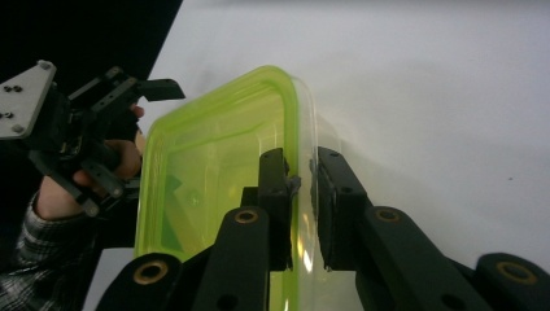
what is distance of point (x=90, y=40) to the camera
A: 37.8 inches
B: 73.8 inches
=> A
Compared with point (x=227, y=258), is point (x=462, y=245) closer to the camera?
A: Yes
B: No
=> B
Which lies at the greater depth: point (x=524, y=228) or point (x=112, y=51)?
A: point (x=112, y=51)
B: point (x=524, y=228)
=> A
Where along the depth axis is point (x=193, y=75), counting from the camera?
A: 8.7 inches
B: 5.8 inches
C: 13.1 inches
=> C
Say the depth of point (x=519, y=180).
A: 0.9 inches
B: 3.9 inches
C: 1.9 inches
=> B
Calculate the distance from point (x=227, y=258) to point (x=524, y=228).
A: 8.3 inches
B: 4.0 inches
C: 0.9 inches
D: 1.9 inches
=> B
